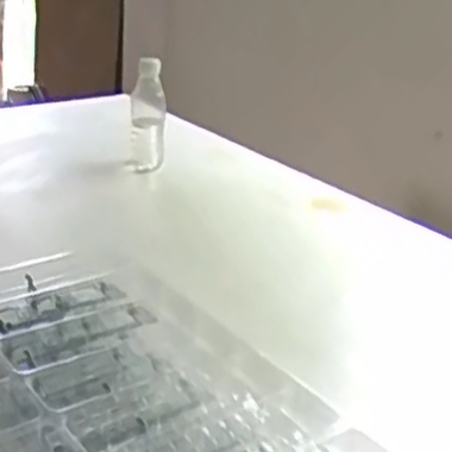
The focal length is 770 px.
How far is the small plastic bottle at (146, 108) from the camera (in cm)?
121.5
